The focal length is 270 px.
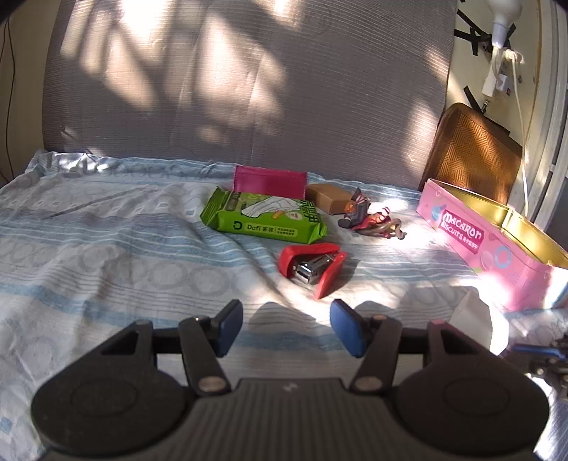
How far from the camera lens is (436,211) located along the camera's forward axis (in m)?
0.410

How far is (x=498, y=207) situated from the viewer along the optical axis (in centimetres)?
49.2

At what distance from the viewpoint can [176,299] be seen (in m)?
0.171

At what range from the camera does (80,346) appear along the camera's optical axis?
11.2 cm

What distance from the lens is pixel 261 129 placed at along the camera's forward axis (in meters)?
0.403

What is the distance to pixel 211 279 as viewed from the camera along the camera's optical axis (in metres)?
0.198

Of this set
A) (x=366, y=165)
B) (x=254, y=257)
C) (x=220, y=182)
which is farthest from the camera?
(x=366, y=165)

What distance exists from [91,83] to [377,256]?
51.6cm

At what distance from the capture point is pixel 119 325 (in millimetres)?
137

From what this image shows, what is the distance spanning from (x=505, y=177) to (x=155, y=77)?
800mm

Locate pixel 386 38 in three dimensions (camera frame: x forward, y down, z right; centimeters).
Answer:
(33.5, -36.0, 16.8)

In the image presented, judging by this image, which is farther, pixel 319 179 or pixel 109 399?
pixel 319 179

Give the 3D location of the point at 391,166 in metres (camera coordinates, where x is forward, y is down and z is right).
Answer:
(0.473, -0.150, 0.197)

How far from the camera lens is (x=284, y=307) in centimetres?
18.5

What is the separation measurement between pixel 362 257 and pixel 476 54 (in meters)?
0.551

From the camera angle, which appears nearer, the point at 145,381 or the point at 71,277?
the point at 145,381

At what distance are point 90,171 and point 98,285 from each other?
318 mm

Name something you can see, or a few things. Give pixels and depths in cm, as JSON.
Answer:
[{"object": "red stapler", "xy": [312, 268], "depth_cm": 20.8}]
